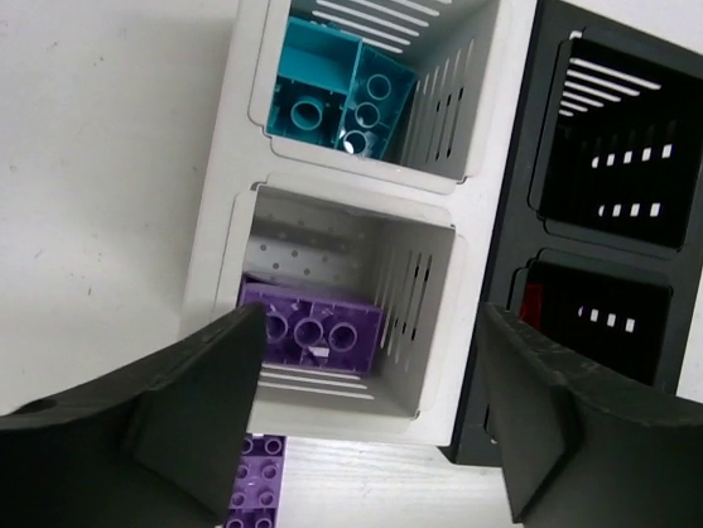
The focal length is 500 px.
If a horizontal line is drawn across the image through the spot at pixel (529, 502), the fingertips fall above it.
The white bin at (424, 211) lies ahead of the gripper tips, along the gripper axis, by 0.05 m.
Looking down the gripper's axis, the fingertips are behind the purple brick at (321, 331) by 0.03 m.
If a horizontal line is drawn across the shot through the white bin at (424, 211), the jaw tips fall below it.
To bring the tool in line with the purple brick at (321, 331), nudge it left.
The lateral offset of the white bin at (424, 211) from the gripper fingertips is 0.02 m to the right.
